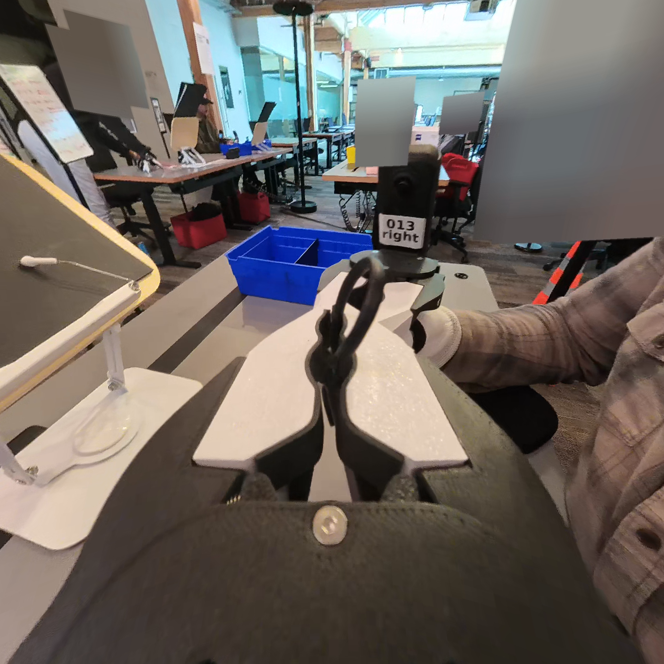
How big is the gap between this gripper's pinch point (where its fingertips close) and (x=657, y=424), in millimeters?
285

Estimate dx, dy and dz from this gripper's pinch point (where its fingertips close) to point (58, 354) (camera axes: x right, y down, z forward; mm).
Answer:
(-252, 31, 114)

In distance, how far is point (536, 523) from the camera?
5.3cm

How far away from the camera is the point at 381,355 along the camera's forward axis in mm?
94

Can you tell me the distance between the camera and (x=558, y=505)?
307 millimetres

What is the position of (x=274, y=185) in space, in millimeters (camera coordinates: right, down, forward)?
(-865, -2207, 4187)

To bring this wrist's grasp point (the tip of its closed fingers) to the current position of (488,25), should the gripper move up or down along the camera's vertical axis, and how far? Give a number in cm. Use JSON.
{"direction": "up", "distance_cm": 548.0}

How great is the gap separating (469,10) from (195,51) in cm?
497.6

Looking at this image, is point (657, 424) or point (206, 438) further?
point (657, 424)

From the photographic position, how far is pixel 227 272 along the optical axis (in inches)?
29.93

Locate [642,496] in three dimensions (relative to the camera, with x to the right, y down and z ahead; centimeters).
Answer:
(23.9, 12.7, 21.4)

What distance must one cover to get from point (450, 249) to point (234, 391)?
3.061m

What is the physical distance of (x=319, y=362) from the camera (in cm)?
10.2

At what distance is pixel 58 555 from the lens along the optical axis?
27.3cm

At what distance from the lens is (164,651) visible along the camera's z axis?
0.121ft

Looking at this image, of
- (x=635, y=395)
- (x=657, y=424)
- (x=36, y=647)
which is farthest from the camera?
(x=635, y=395)

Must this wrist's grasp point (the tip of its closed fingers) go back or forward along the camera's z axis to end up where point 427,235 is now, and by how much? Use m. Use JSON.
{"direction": "forward", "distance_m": 0.095}

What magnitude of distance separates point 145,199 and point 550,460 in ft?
9.099

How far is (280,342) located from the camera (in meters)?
0.100

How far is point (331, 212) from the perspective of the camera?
12.606 ft

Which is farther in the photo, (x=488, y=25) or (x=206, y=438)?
(x=488, y=25)

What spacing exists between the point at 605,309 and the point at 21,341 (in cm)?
59.9

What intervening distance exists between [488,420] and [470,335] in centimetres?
29.1

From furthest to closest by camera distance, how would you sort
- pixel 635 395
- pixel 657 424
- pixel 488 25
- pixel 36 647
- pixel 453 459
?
pixel 488 25 > pixel 635 395 > pixel 657 424 > pixel 453 459 > pixel 36 647

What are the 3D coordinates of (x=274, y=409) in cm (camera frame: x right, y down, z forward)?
(-1.6, 2.1, 7.5)

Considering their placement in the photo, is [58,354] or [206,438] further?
[58,354]

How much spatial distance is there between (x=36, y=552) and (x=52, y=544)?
1.6 cm
